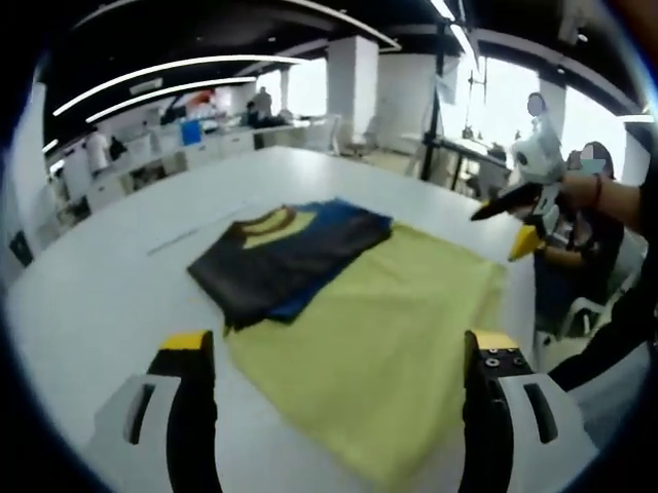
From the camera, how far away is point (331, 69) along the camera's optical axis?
3.427 metres

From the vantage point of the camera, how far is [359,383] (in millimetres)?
164

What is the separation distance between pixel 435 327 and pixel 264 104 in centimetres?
442.7

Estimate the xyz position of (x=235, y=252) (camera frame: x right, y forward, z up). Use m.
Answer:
(-0.156, 0.312, -0.015)

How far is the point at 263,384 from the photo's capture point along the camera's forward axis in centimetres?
15.6

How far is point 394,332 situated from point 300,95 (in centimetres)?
589.1

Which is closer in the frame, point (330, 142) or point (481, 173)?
point (481, 173)

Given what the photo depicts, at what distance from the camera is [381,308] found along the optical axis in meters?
0.238

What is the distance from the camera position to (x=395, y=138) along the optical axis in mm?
4291

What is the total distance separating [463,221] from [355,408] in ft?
1.423

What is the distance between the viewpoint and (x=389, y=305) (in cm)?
24.2

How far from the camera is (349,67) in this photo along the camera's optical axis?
318.9cm

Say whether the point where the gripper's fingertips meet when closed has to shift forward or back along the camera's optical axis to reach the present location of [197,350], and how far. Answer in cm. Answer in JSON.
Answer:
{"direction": "back", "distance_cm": 5.6}

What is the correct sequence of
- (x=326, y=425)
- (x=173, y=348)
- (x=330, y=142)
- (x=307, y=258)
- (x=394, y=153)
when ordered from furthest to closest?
(x=394, y=153) > (x=330, y=142) > (x=307, y=258) > (x=326, y=425) > (x=173, y=348)

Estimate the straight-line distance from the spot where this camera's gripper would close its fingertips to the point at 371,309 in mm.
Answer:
123

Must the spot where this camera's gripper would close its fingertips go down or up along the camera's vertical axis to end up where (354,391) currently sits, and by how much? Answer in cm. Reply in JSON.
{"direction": "down", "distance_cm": 7.9}

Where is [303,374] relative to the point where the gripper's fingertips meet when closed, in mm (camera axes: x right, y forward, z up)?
(-28, 46, -69)

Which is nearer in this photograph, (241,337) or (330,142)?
(241,337)

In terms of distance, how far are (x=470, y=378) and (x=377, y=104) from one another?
521.0 centimetres

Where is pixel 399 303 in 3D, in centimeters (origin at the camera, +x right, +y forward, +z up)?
(7.3, 24.4, -7.2)

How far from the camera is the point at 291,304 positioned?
23.6 centimetres

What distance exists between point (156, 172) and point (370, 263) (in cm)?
466.3

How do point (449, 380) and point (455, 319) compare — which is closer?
point (449, 380)

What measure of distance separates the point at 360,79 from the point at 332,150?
86.13 inches

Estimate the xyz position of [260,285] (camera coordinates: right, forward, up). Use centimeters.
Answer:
(-9.6, 25.8, -5.3)

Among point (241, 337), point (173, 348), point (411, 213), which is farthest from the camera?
point (411, 213)

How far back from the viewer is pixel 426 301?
0.246 m
